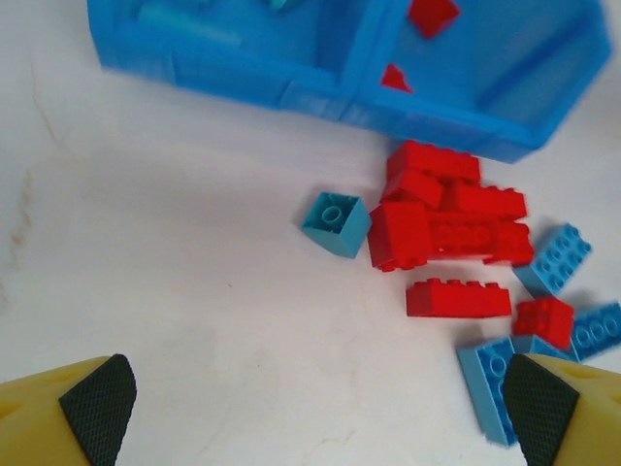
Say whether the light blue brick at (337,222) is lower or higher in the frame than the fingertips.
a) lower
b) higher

b) higher

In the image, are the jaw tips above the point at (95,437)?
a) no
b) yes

b) yes

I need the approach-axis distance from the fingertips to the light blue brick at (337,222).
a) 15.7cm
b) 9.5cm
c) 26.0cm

a) 15.7cm

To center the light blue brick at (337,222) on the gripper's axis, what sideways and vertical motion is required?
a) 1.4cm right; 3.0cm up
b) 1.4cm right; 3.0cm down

b) 1.4cm right; 3.0cm down

